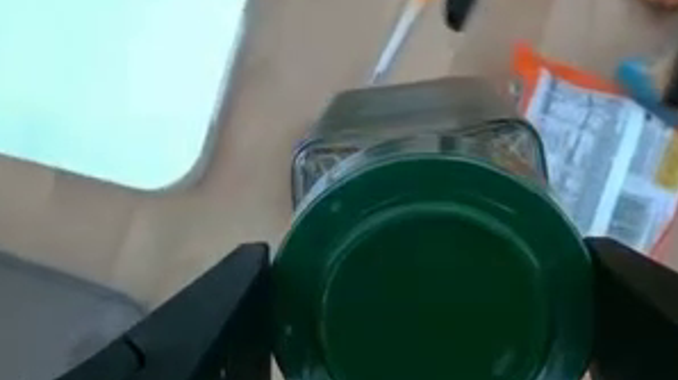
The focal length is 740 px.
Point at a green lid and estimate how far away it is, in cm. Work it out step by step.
Position in the image: (428, 274)
Endpoints: (274, 309), (590, 309)
Size in pixels = 590 - 274 = 316 px
Real size: about 4.0 cm
Depth = focal length * real size / size in pixels = 740 * 4.0 / 316 = 9.4 cm
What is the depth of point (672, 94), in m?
0.159
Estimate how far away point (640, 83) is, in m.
0.407
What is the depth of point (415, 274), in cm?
9.1
